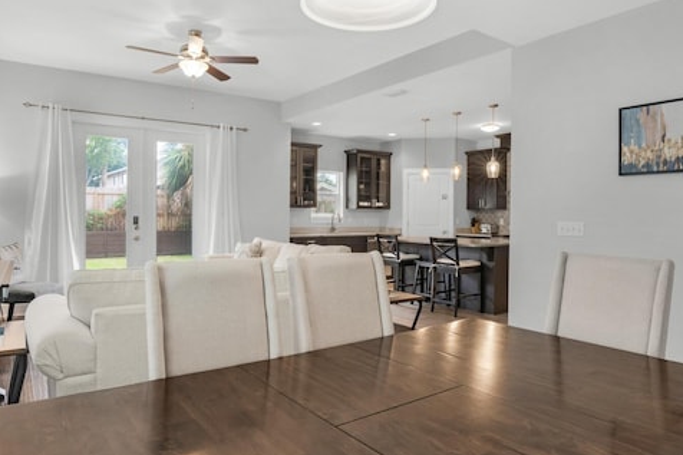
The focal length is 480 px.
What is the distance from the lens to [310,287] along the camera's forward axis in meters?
1.85

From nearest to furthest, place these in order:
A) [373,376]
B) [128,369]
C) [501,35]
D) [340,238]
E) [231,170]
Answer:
[373,376], [128,369], [501,35], [231,170], [340,238]

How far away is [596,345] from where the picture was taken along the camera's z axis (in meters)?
1.84

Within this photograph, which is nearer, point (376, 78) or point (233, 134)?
point (376, 78)

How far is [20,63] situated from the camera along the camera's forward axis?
4953mm

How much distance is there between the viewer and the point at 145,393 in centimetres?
122

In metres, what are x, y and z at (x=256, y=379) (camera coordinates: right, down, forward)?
(-0.24, 0.42, 1.35)

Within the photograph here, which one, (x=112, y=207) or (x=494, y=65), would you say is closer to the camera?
(x=494, y=65)

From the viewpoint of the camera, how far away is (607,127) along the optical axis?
3.54m

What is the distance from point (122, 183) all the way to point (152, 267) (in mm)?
4732

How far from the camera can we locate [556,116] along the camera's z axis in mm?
3821

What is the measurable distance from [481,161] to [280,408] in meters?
8.34

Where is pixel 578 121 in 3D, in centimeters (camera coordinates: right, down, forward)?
(177, -79, 369)

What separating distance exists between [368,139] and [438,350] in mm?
7815

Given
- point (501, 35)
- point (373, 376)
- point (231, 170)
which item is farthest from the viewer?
point (231, 170)

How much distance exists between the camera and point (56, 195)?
16.8ft

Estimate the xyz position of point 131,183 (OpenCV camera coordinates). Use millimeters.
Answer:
(-2560, -541, 5768)

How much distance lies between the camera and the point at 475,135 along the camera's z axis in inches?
341

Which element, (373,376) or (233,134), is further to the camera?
(233,134)

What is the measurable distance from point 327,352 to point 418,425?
60cm

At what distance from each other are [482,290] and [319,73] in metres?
3.20

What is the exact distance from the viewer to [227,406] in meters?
1.15

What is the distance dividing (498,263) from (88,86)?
5171 mm
